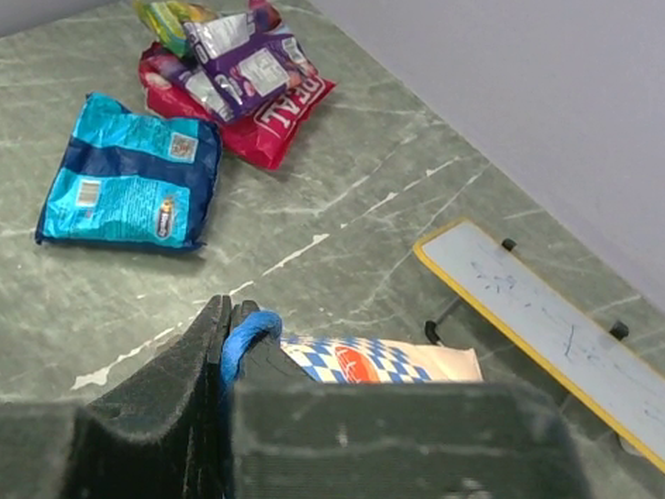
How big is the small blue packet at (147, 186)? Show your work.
Actual span ≈ 16.3 cm
Opposite edges: (61, 166), (209, 201)
Span in pixels = √((209 - 61)² + (201 - 166)²) = 152 px
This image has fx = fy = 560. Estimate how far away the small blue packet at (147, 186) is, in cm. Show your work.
Depth = focal length × actual span / span in pixels = 560 × 16.3 / 152 = 60.1 cm
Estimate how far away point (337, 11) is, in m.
0.87
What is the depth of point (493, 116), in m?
0.72
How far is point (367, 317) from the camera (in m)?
0.60
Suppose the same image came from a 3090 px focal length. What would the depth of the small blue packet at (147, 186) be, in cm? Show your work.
Depth = focal length × actual span / span in pixels = 3090 × 16.3 / 152 = 331.4 cm
